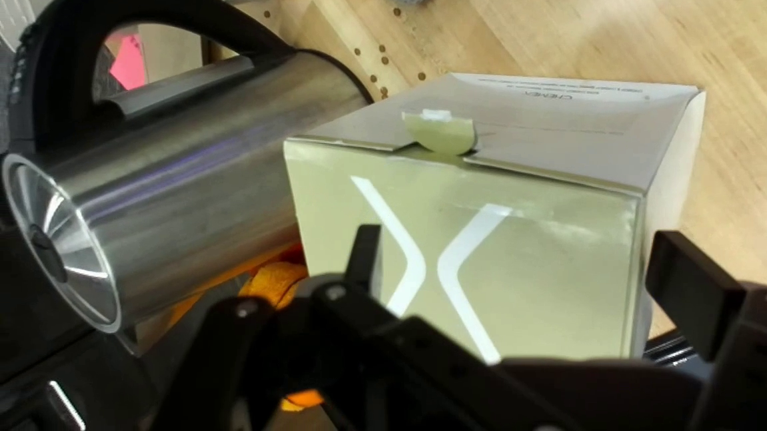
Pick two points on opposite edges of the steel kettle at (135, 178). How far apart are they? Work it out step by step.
Physical size ≈ 22.6 cm
Edges: (69, 304), (229, 5)
Size in the image = √((229 − 69)² + (304 − 5)²) = 339 px
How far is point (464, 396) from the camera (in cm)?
7.7
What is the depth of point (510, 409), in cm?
7.3
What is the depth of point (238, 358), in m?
0.090
